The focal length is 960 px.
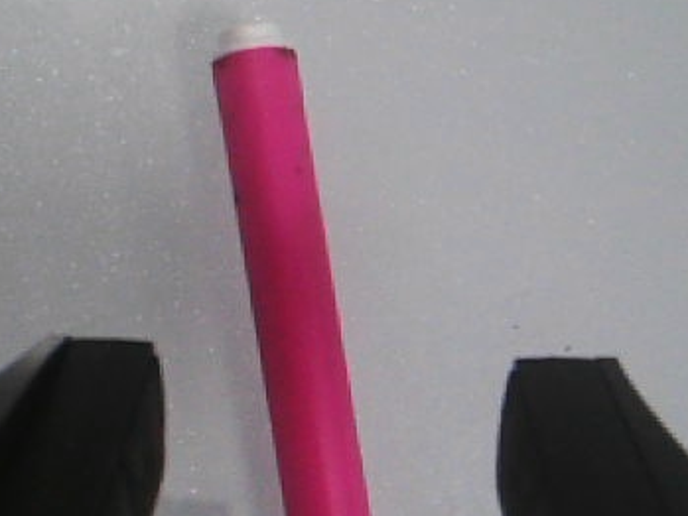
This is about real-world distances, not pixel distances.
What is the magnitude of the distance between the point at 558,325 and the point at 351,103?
0.198 ft

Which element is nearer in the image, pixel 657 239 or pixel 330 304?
pixel 330 304

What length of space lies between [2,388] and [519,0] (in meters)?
0.13

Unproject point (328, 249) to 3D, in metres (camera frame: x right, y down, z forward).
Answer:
(-0.003, -0.002, 0.179)

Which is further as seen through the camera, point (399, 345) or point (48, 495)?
point (399, 345)

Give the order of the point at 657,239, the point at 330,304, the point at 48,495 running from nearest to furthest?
the point at 48,495 < the point at 330,304 < the point at 657,239

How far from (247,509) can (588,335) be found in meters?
0.07

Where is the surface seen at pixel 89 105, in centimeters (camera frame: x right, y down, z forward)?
(-4.8, -2.9, 18.0)

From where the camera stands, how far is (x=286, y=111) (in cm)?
17.2

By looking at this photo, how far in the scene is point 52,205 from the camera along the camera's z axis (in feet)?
0.59

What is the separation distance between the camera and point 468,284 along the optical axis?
0.626 ft

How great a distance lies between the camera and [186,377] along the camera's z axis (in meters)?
0.18

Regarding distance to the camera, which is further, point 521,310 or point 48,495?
point 521,310

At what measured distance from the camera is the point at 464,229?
191mm

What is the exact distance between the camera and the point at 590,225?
0.20 metres

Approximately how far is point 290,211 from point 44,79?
0.175 feet

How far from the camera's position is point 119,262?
18.1 centimetres

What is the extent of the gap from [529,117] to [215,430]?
0.09m

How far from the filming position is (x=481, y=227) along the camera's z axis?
0.19m

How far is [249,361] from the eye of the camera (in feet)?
0.60

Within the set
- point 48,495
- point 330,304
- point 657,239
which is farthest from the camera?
point 657,239

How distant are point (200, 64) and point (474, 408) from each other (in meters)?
0.09

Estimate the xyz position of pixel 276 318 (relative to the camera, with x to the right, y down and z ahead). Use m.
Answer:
(-0.012, 0.011, 0.172)
